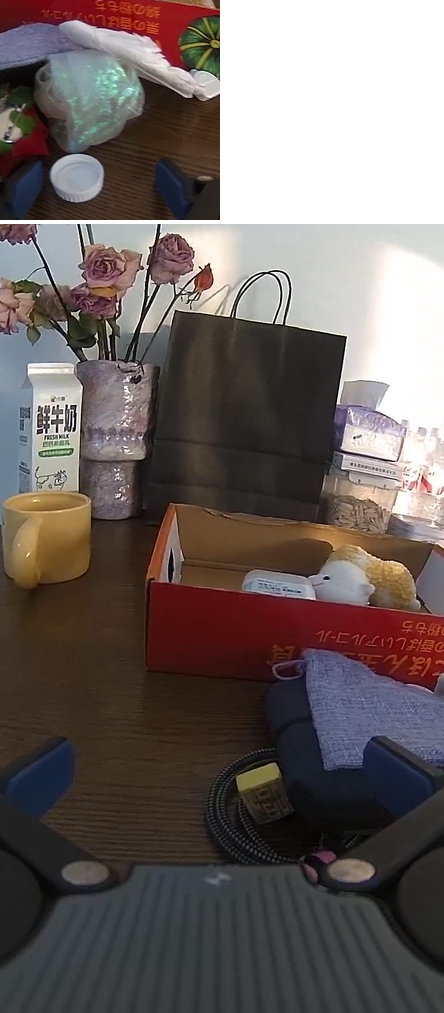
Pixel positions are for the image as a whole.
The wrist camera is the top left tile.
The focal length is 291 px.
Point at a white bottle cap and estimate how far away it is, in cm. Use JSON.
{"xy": [76, 177], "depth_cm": 16.0}
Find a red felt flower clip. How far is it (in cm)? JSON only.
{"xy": [3, 126], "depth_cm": 16.2}
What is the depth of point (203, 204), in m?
0.078
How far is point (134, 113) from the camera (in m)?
0.189
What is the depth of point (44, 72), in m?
0.172
